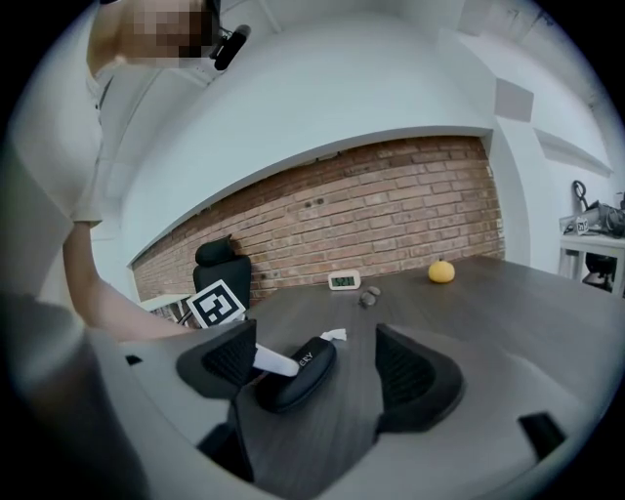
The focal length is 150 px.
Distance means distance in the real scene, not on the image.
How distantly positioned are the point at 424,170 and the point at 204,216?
1.523 metres

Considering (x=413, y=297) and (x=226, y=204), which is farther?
(x=226, y=204)

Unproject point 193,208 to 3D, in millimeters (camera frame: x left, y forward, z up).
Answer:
(903, 890, 310)

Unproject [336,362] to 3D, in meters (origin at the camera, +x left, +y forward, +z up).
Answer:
(-0.042, 0.249, -0.225)

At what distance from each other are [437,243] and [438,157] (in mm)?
462

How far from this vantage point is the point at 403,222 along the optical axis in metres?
0.663

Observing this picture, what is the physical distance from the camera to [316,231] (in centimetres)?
78.6

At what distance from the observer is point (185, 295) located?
46.41 inches

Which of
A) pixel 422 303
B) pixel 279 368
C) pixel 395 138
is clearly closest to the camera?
pixel 279 368

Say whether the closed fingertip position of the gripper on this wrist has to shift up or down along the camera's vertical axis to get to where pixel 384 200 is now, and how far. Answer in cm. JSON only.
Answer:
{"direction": "up", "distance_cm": 30.1}

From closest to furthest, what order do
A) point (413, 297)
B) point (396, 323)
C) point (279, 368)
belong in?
1. point (279, 368)
2. point (396, 323)
3. point (413, 297)

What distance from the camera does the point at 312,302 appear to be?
0.580 meters

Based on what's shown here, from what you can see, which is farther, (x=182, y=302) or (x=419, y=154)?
(x=182, y=302)

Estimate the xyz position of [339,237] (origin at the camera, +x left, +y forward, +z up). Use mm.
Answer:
(-125, 758, 64)

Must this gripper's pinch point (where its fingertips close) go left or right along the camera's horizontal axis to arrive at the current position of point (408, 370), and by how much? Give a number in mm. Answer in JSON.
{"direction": "right", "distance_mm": 47}

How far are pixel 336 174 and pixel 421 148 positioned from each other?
48.8cm

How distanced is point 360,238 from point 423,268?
0.354m

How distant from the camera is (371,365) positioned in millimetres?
221

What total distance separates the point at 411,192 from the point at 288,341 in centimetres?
81.8

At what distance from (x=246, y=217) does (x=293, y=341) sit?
0.815 m

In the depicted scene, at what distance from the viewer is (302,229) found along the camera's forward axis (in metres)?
0.807

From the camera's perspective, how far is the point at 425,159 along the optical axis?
0.589 m

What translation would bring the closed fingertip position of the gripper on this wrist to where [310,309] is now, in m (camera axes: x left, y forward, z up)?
(0.013, 0.415, -0.166)

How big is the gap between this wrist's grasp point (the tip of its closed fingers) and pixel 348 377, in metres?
0.209

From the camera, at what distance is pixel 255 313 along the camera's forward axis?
557 mm

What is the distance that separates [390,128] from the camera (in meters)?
0.507

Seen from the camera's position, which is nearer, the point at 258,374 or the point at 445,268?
the point at 258,374
